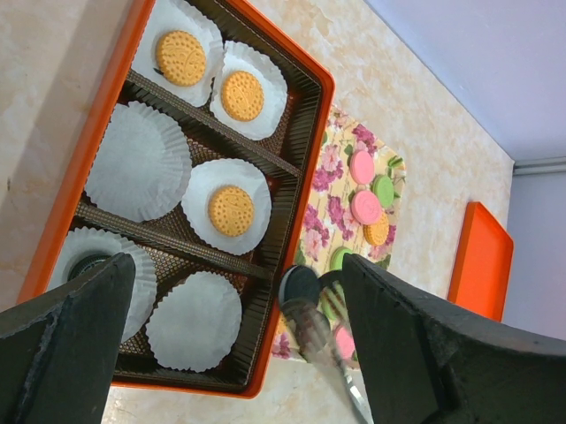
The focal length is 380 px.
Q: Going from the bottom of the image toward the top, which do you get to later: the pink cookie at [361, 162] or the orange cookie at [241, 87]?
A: the orange cookie
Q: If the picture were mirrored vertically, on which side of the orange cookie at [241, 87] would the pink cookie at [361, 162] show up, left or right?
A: right
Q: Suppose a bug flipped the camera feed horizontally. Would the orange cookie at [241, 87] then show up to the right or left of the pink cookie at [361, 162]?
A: right
